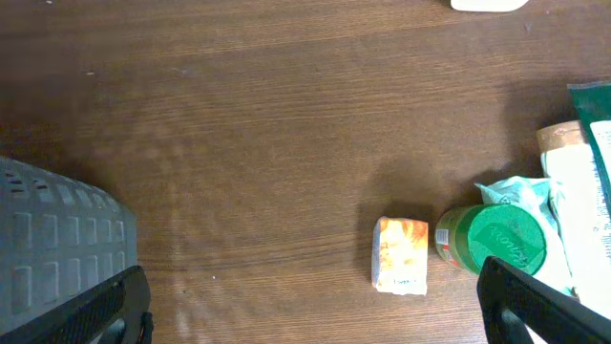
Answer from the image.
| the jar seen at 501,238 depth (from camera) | 26.4 cm |
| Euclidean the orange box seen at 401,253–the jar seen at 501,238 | 9.2 cm |
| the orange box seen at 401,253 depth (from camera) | 31.8 cm |
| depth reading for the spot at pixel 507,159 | 36.0 cm |
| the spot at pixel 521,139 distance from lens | 36.4 cm |
